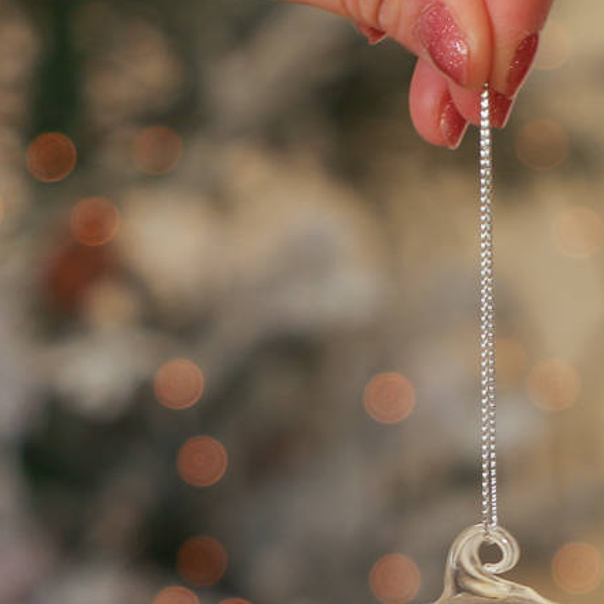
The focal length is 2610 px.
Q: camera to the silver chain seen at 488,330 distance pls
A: 19.9 in
